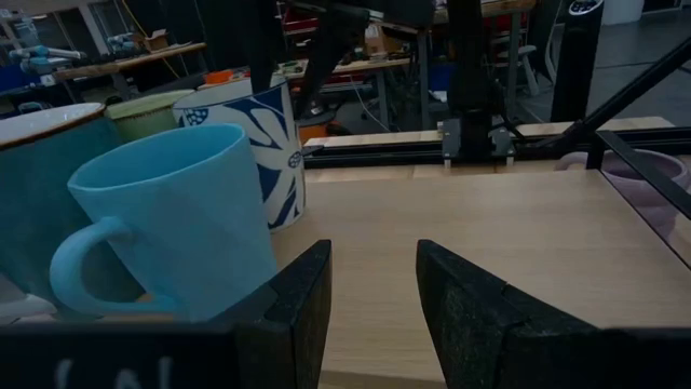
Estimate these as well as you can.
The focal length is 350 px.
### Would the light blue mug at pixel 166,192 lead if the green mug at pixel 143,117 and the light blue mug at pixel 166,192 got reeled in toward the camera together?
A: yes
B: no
A

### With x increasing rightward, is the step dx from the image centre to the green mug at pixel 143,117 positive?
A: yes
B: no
B

